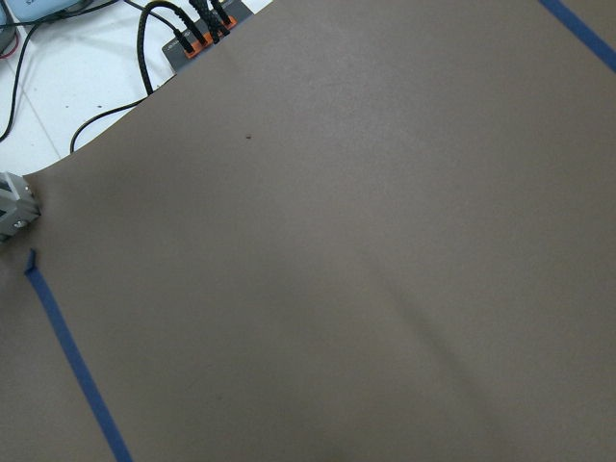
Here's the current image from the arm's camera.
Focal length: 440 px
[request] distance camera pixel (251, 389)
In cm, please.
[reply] 27.7 centimeters.
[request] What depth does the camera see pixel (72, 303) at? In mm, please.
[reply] 315 millimeters.
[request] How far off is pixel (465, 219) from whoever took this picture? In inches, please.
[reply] 10.9 inches.
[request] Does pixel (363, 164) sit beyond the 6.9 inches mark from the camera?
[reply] Yep.
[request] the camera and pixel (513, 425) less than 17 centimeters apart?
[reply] Nope.
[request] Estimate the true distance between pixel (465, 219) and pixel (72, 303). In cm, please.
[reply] 27.4 centimeters.
